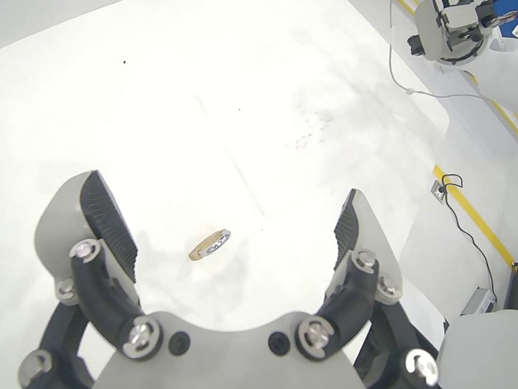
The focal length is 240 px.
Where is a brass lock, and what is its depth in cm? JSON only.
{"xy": [209, 245], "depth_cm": 27.6}
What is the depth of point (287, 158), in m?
0.359
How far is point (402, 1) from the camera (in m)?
2.264
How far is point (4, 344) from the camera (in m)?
0.192
